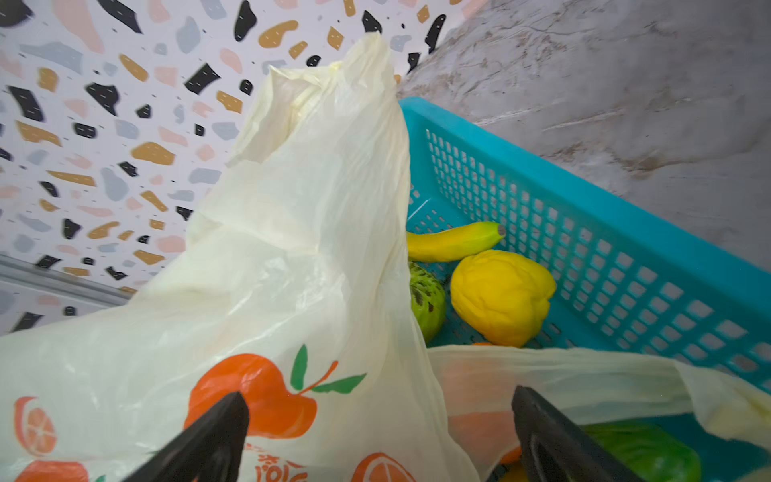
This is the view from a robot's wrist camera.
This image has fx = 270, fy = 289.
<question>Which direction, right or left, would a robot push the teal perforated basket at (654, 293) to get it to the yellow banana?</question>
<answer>Left.</answer>
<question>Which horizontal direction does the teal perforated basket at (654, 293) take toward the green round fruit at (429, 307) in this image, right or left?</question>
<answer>Left.</answer>
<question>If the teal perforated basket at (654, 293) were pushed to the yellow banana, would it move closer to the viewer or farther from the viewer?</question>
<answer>Farther.</answer>
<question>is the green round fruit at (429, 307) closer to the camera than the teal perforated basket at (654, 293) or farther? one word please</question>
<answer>Farther.</answer>
